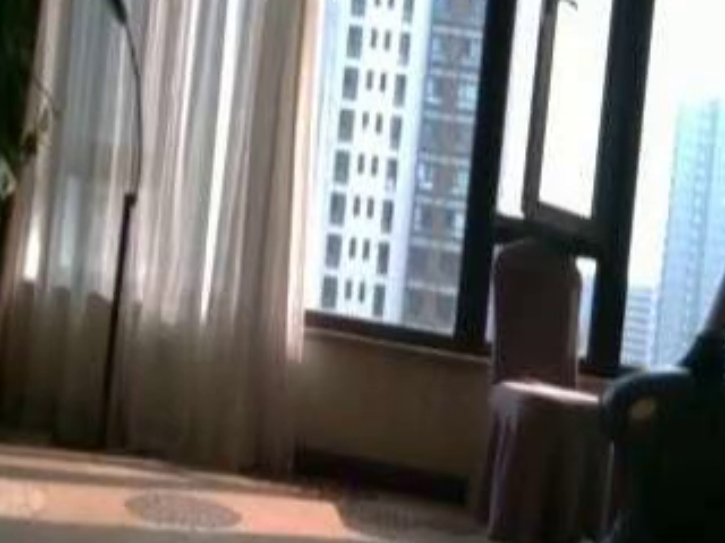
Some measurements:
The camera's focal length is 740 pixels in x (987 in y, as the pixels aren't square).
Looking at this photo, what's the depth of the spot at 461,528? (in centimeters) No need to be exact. 270
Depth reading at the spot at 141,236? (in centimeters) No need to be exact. 315
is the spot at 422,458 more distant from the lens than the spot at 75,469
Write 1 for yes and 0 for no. 1
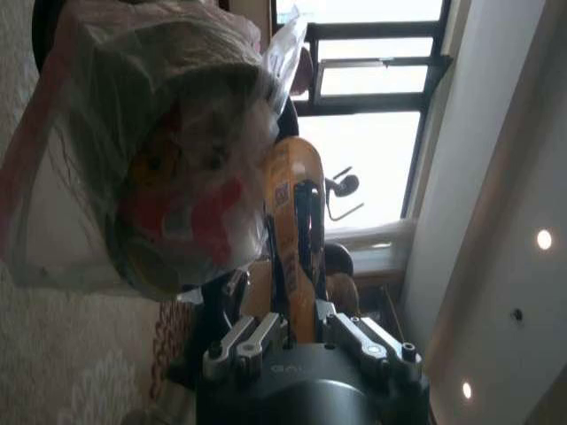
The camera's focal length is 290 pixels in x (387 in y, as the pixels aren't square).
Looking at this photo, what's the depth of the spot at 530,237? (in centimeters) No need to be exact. 224
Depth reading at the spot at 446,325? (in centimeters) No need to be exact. 317
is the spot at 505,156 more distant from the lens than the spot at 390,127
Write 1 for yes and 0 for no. 0
